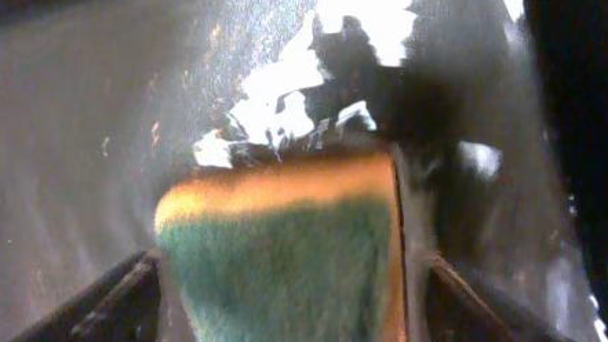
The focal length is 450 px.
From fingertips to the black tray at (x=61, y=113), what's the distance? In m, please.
Approximately 0.077 meters
